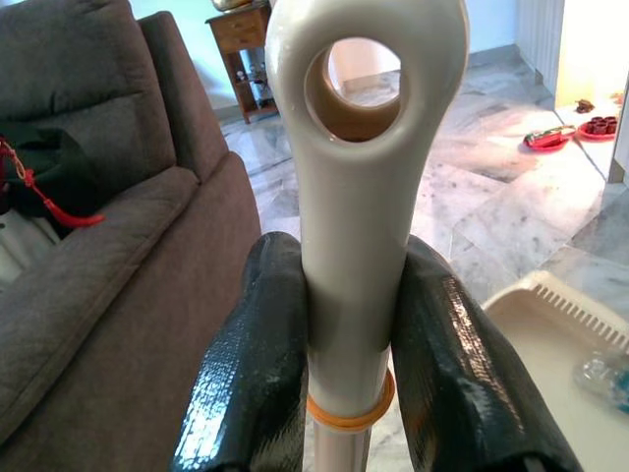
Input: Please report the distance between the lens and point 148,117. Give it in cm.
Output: 86.2
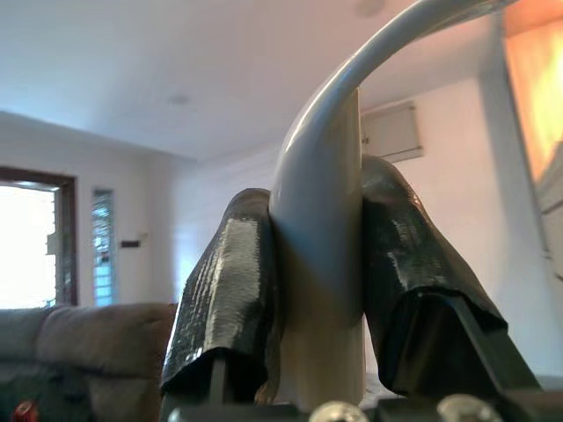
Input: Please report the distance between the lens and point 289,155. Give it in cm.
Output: 7.0
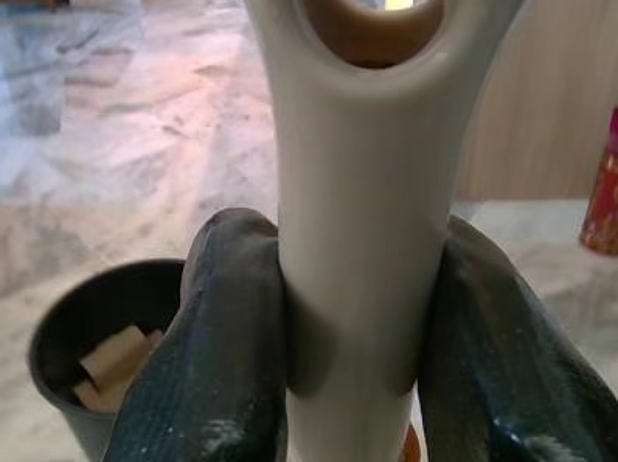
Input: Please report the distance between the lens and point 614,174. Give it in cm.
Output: 119.1
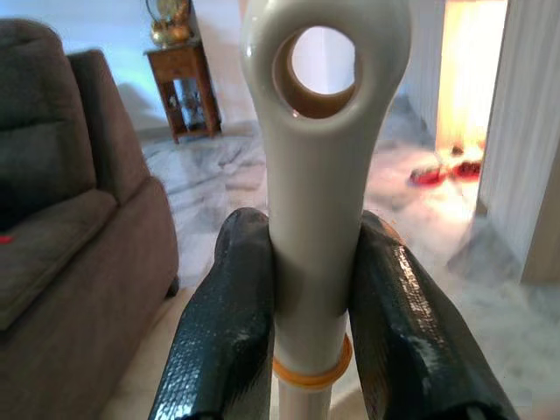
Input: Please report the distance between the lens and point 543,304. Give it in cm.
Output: 97.8
